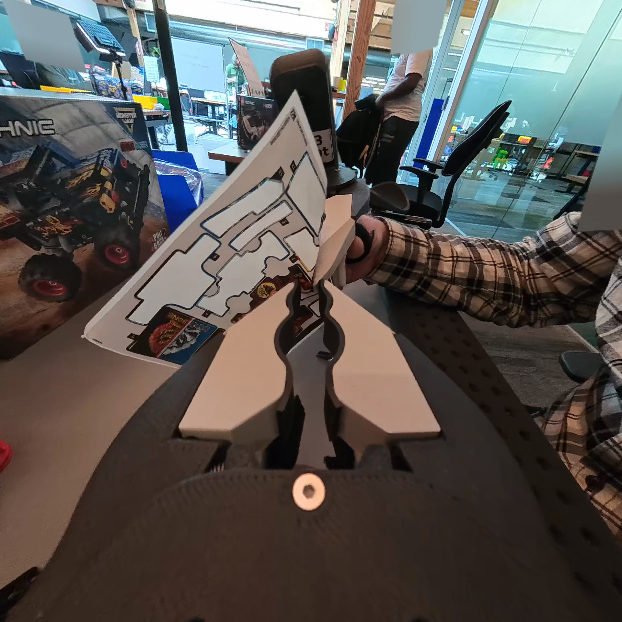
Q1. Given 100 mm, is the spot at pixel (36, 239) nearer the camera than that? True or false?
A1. false

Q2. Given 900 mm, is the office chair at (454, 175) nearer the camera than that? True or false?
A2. false

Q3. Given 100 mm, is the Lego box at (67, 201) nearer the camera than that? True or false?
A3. false

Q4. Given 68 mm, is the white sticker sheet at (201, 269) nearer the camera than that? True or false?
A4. false

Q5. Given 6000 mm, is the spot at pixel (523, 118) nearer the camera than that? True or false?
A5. true

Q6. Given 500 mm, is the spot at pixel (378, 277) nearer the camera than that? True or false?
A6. true

